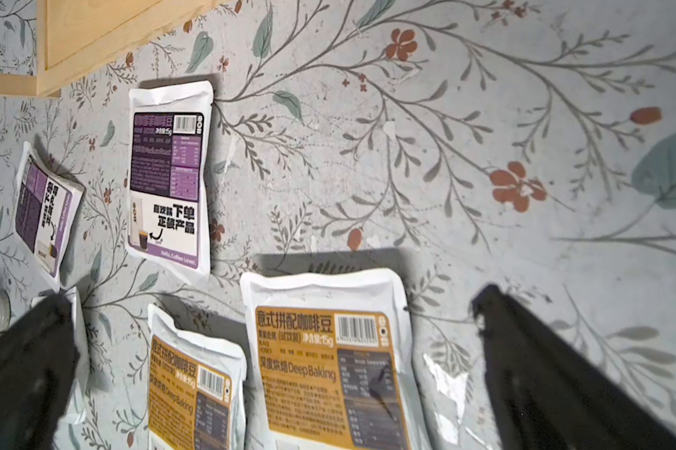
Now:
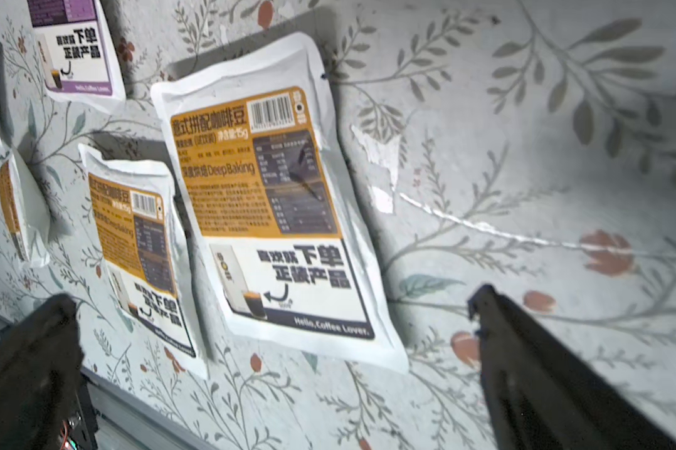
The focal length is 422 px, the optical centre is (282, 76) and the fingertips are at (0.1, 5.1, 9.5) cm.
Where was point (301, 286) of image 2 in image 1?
out of view
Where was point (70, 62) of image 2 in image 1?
[162, 230]
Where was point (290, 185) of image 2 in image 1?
[369, 400]
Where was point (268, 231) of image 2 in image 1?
[340, 440]
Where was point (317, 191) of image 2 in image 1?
[393, 411]
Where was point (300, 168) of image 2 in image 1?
[379, 386]
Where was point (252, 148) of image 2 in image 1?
[336, 357]
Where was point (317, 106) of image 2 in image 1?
[398, 333]
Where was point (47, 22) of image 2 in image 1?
[148, 191]
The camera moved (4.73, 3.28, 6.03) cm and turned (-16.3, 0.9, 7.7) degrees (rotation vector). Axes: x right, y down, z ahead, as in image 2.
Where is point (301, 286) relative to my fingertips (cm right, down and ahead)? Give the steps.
In image 1: out of view, so can't triangulate
Depth by eye: about 18.4 cm
Right of the camera: about 0.8 cm
Down from the camera: about 8.5 cm
Offset = (right, down, depth) - fingertips = (0.8, 8.5, 18.4) - (0.1, 5.1, 9.5) = (0.7, 3.4, 8.9) cm
Would the fingertips close on that exact spot? no
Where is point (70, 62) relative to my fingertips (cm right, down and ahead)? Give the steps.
In image 1: (162, 230)
Lens distortion: small
With the camera's turn undone = (162, 230) rotated by (16.3, -0.9, -7.7) degrees = (175, 118)
Disparity in x = 175 - 70 = 105 px
Pixels from centre = 175 - 282 = -107 px
Depth = (focal length * move right - pixels from centre * move ahead) / disparity = (422 * 4.73 - (-107) * 6.03) / 105 = (1996.06 - (-645.21)) / 105 = 2641.27 / 105 = 25.2 cm
Right of the camera = (x - centre x) * depth / focal length = (70 - 282) * 25.2 / 422 = -12.7 cm
Down from the camera = (y - centre y) * depth / focal length = (62 - 76) * 25.2 / 422 = -0.8 cm
Offset = (right, down, depth) - fingertips = (-12.7, -0.8, 25.2) - (0.1, 5.1, 9.5) = (-12.8, -5.9, 15.7) cm
Would the fingertips close on that exact spot? no
